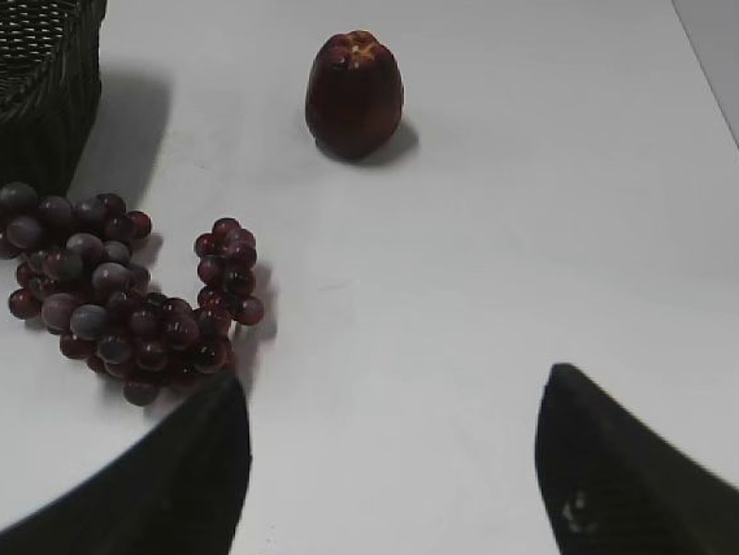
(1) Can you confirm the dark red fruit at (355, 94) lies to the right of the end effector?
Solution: Nope
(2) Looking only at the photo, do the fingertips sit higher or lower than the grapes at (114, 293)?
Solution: Lower
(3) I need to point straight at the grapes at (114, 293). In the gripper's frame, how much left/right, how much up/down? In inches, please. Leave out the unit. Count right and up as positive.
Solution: -6.2, -3.2
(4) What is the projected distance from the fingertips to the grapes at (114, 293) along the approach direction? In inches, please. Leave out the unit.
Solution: 9.3
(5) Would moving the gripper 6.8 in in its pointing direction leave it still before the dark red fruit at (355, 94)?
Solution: Yep
